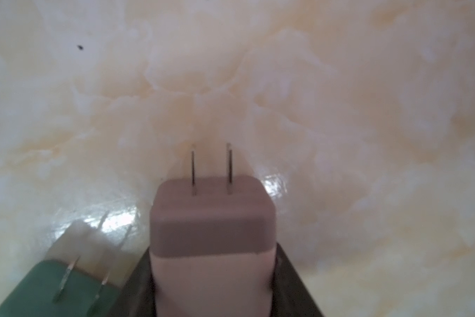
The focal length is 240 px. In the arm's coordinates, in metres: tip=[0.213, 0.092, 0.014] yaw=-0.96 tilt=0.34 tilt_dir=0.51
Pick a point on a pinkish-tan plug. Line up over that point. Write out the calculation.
Pinkish-tan plug: at (211, 222)
Going straight down, the gripper lands at: (212, 259)
Gap right in the image ≈ 0.000 m
Gap up in the image ≈ 0.026 m
Image right, in the arm's axes = (cos(yaw), sin(yaw)) = (cos(-0.96), sin(-0.96)) = (0.574, -0.819)
Image up, in the arm's axes = (-sin(yaw), cos(yaw)) = (0.819, 0.574)
Move = gap right × image right + gap up × image up = 0.000 × (0.574, -0.819) + 0.026 × (0.819, 0.574) = (0.021, 0.015) m
Goal = tip + move = (0.213, 0.092) + (0.021, 0.015) = (0.234, 0.107) m
Distance to move = √(0.021² + 0.015²) = 0.026 m
Lined up before the move (within 0.02 m)? 0.026 ≥ 0.02, so no
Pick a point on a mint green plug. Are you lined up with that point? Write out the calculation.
Mint green plug: at (48, 298)
Going straight down, the gripper lands at: (212, 259)
Gap right in the image ≈ -0.059 m
Gap up in the image ≈ -0.008 m
Image right, in the arm's axes = (cos(yaw), sin(yaw)) = (cos(-0.96), sin(-0.96)) = (0.574, -0.819)
Image up, in the arm's axes = (-sin(yaw), cos(yaw)) = (0.819, 0.574)
Move = gap right × image right + gap up × image up = -0.059 × (0.574, -0.819) + (-0.008) × (0.819, 0.574) = (-0.040, 0.044) m
Goal = tip + move = (0.213, 0.092) + (-0.040, 0.044) = (0.173, 0.136) m
Distance to move = √((-0.040)² + 0.044²) = 0.059 m
Lined up (within 0.02 m)? 0.059 ≥ 0.02, so no
